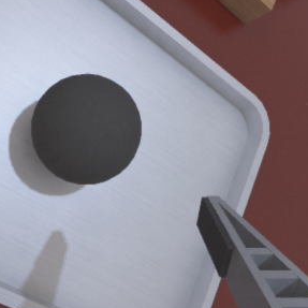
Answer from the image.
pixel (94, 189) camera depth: 231 mm.
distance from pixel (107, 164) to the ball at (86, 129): 24 mm.
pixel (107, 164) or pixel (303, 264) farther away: Pixel (303, 264).
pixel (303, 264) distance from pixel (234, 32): 228 mm.
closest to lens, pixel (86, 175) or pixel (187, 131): Pixel (86, 175).
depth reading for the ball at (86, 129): 162 mm.
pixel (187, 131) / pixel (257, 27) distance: 139 mm.
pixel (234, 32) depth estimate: 325 mm.
